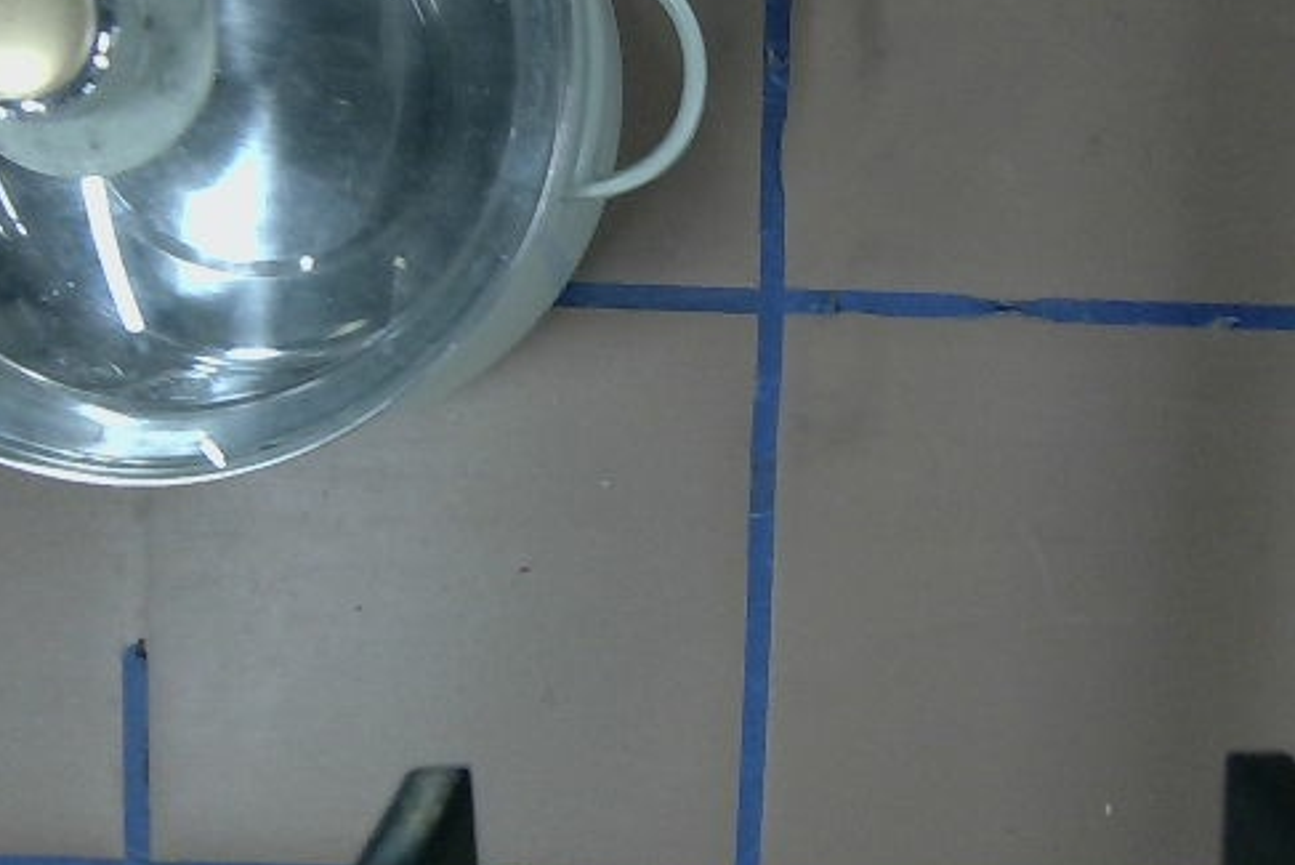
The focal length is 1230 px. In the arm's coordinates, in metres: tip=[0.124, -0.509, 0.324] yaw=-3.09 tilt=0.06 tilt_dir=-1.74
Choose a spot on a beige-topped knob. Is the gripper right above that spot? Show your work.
Beige-topped knob: pixel (14, 14)
Going straight down, the gripper lands at: (774, 460)
Offset right in the image ≈ -0.174 m
Offset up in the image ≈ 0.131 m
Image right, in the arm's axes = (cos(yaw), sin(yaw)) = (cos(-3.09), sin(-3.09)) = (-0.999, -0.052)
Image up, in the arm's axes = (-sin(yaw), cos(yaw)) = (0.052, -0.999)
Move = offset right · image right + offset up · image up = -0.174 · (-0.999, -0.052) + 0.131 · (0.052, -0.999) = (0.181, -0.122) m
Target = tip + move = (0.124, -0.509) + (0.181, -0.122) = (0.305, -0.631) m
Distance to move = √(0.181² + (-0.122)²) = 0.218 m
Lined up (within 0.02 m)? 0.218 ≥ 0.02, so no
